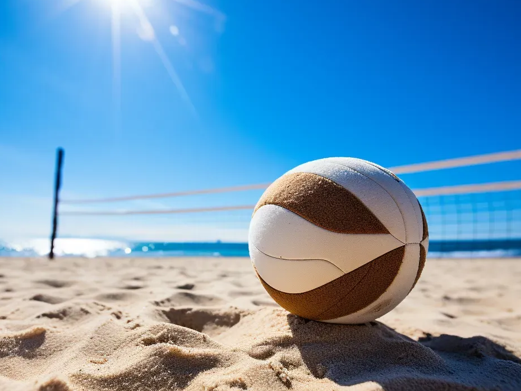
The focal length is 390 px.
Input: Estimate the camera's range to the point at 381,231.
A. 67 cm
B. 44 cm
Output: B.
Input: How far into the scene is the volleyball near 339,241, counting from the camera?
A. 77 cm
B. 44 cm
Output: B.
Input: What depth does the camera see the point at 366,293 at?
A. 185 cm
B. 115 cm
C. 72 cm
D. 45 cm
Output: D.
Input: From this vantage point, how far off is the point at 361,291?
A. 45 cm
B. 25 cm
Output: A.
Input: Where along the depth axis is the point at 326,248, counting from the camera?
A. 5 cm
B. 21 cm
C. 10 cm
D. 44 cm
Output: D.
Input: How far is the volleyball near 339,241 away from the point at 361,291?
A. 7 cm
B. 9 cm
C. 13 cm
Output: A.
